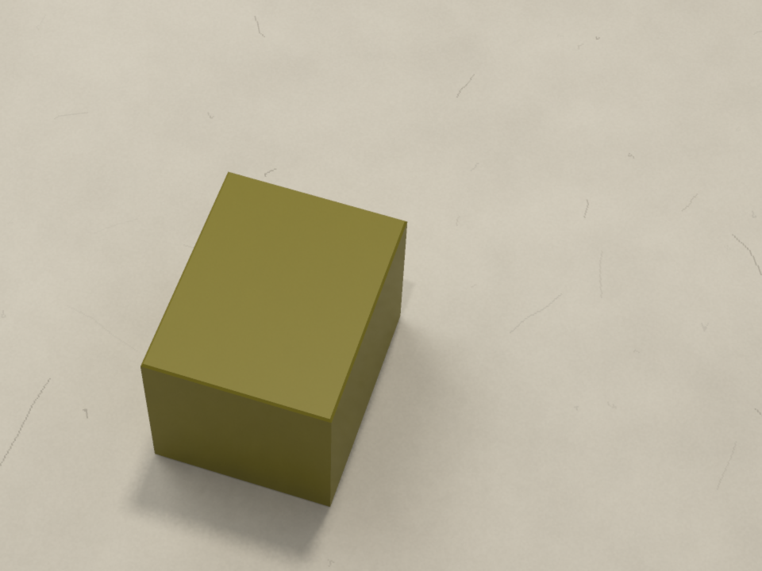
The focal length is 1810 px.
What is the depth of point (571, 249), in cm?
48.7
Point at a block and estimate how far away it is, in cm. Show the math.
Position in the image: (275, 338)
Edges: (222, 473), (322, 198)
Size in the image = sqrt((322 - 222)**2 + (473 - 198)**2) = 293 px
Actual size ~ 7.2 cm
Distance from the camera = focal length * actual size / size in the image = 1810 * 7.2 / 293 = 44.5 cm
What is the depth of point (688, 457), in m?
0.45
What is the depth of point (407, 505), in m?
0.45
